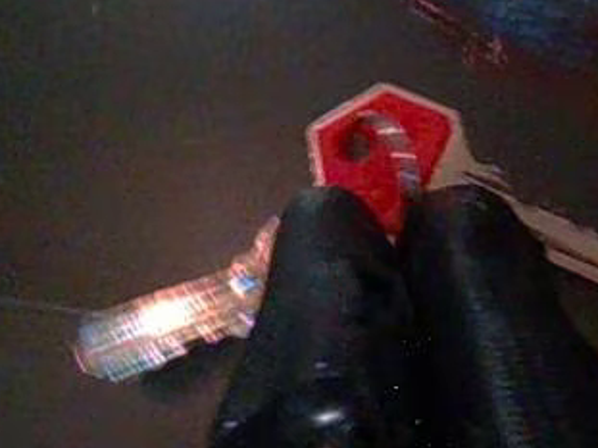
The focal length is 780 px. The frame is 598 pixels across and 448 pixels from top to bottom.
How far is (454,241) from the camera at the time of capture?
0.079 meters

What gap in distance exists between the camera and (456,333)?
0.228ft

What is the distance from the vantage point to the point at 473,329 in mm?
68

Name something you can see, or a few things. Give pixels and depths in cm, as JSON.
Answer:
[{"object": "keys", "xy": [385, 143], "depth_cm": 10.2}]

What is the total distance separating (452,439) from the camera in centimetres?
6.4

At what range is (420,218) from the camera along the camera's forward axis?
8.8 centimetres

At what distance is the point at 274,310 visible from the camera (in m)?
0.070

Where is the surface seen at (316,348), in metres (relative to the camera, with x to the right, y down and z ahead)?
(0.001, 0.010, 0.063)

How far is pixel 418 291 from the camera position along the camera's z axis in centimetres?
7.8

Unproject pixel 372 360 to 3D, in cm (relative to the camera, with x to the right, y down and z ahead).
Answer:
(0.6, 1.1, 6.4)

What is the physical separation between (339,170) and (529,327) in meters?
0.041

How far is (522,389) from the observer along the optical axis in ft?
0.203

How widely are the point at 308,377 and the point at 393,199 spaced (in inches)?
1.61
